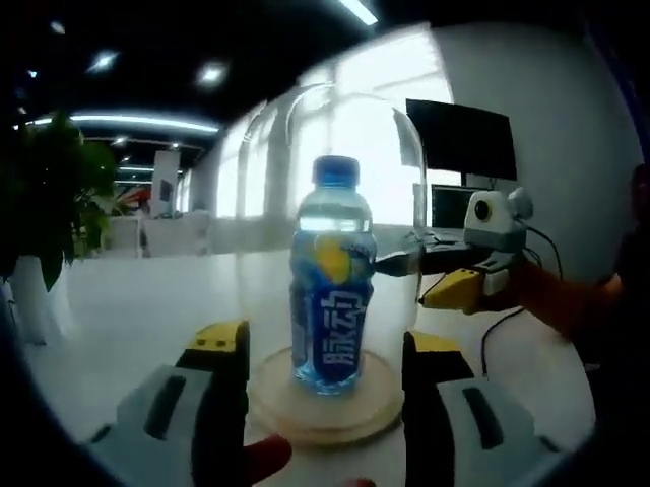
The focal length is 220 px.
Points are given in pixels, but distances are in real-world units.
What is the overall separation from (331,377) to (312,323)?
0.191ft

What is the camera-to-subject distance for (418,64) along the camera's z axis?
4.198 ft

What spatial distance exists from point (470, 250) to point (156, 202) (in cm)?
424.1

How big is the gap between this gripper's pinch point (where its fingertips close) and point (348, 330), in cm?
3.8

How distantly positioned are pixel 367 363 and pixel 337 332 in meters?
0.11

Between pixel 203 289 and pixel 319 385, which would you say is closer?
pixel 319 385

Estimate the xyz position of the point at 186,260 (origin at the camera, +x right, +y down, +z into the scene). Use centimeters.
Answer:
(-59.5, 10.6, 74.6)

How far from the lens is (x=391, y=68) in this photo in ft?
4.77

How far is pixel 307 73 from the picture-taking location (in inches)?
85.17

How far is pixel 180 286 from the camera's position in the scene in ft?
1.47

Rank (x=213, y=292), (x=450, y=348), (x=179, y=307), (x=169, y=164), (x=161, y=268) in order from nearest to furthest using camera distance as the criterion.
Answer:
1. (x=450, y=348)
2. (x=179, y=307)
3. (x=213, y=292)
4. (x=161, y=268)
5. (x=169, y=164)

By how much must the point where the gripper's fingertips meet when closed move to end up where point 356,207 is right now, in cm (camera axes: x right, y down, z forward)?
(2.2, -7.0, 2.7)

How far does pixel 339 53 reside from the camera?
72.04 inches

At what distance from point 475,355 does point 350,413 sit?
0.662 feet

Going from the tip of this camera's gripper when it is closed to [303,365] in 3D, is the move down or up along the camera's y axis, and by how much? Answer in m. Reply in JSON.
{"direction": "down", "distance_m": 0.062}

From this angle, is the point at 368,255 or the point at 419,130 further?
the point at 419,130

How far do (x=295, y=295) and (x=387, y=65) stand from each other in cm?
215.8

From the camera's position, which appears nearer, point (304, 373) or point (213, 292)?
point (304, 373)

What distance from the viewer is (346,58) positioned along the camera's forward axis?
1771 millimetres

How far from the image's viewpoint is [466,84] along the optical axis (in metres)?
1.04

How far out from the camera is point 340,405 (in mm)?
146

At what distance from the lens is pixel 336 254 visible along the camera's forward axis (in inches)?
5.67

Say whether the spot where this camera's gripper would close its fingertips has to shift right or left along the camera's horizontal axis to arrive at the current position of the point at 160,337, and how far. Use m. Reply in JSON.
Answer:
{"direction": "left", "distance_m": 0.251}

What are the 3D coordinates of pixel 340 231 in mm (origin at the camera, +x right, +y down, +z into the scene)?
(8, -2, 146)

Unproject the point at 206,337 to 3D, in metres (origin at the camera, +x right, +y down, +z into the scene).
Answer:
(-0.059, 0.049, 0.082)

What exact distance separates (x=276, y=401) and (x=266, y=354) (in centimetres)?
9.2

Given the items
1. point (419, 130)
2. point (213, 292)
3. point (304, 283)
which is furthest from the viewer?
point (419, 130)
